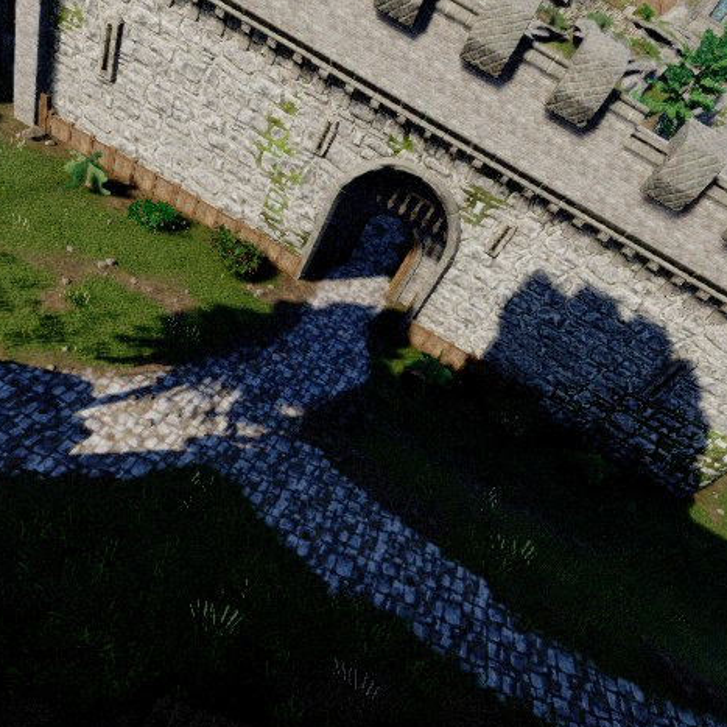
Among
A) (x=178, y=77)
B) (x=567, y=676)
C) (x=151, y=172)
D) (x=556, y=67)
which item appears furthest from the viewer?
(x=151, y=172)

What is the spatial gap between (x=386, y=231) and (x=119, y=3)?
1561 cm

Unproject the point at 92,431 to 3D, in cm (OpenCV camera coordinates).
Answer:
(-685, 167, 1279)

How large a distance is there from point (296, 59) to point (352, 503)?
564 inches

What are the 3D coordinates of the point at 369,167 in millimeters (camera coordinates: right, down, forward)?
(217, -7153, 17493)

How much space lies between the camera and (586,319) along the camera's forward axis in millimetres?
18927

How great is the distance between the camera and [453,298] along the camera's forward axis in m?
19.9

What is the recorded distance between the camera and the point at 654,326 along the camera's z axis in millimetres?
18368

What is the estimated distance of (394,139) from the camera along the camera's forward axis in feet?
55.5

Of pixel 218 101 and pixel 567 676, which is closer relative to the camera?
pixel 567 676

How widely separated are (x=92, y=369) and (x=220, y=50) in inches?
466

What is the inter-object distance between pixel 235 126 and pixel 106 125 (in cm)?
586

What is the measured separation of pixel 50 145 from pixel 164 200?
15.9ft

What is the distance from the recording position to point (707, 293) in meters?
16.8

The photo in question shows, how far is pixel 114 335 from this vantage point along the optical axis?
15.1 metres

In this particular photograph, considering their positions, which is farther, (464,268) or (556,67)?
(464,268)

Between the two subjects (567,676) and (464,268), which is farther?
(464,268)

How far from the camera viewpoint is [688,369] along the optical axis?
18847 millimetres

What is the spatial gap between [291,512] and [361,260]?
14586 millimetres

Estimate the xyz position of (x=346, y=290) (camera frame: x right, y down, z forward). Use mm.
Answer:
(-782, -3381, 22233)

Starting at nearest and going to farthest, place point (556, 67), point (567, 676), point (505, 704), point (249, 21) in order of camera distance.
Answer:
1. point (505, 704)
2. point (567, 676)
3. point (556, 67)
4. point (249, 21)

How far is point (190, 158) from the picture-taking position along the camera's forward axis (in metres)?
19.4

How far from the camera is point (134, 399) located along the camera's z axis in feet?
45.5
